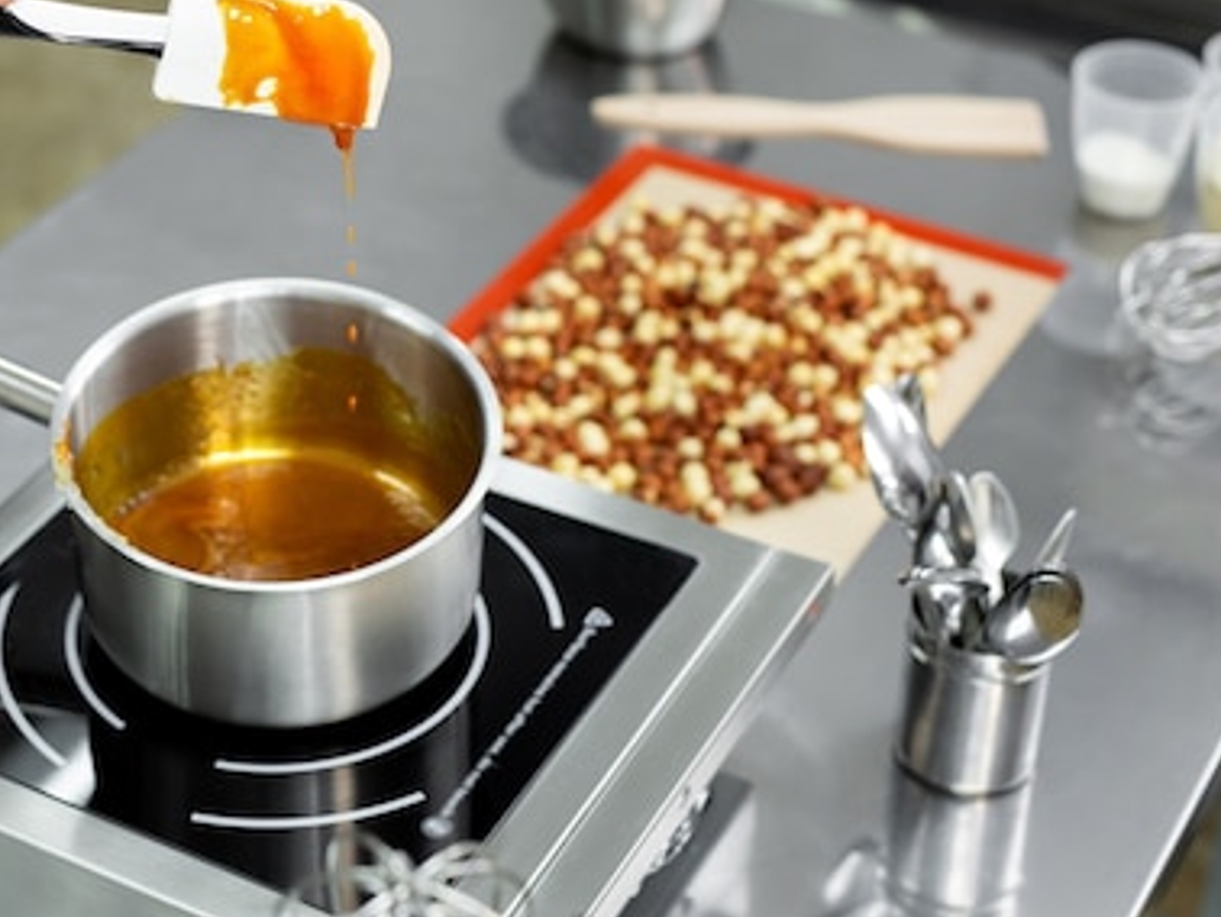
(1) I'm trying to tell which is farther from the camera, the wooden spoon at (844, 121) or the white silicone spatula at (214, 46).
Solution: I think the wooden spoon.
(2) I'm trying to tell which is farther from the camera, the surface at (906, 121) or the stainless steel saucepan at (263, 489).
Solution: I think the surface at (906, 121).
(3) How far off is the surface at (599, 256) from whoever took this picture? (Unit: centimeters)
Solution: Roughly 195.5 centimeters from the viewpoint.
